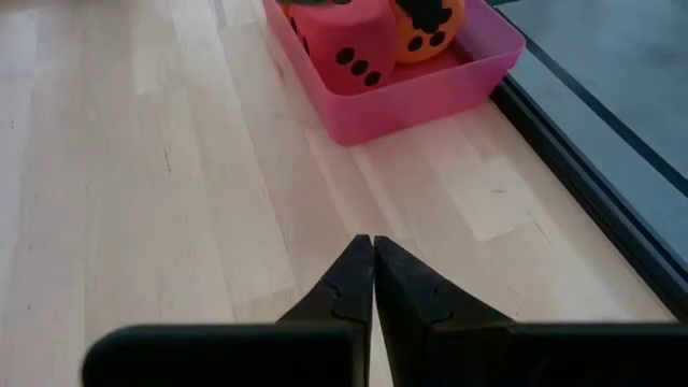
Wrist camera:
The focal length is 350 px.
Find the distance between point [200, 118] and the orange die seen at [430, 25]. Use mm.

231 mm

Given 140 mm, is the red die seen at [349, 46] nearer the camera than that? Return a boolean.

false

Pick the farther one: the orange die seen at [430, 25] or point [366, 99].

the orange die seen at [430, 25]

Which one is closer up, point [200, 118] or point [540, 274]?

point [540, 274]

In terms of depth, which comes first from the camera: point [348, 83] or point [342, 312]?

point [342, 312]

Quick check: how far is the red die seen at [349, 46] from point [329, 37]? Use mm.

19 mm

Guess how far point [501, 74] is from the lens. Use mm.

319 mm

